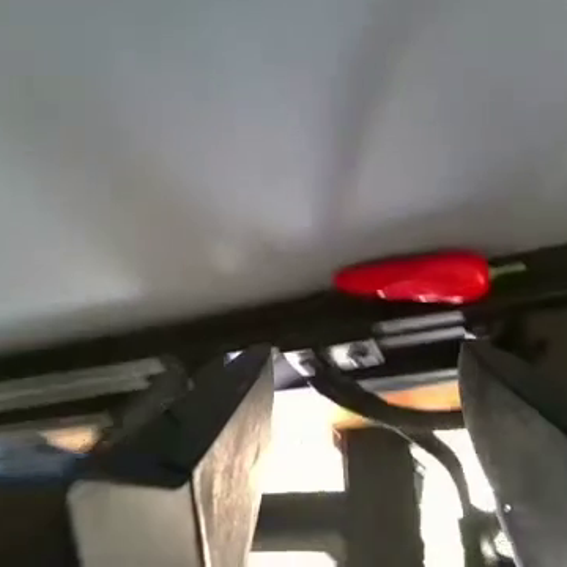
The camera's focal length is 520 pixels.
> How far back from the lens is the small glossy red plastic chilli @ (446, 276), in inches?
approximately 6.9 in
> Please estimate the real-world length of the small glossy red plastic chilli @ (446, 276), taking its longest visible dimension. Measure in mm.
approximately 55 mm
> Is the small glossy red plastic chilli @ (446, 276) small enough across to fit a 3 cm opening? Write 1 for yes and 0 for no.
1
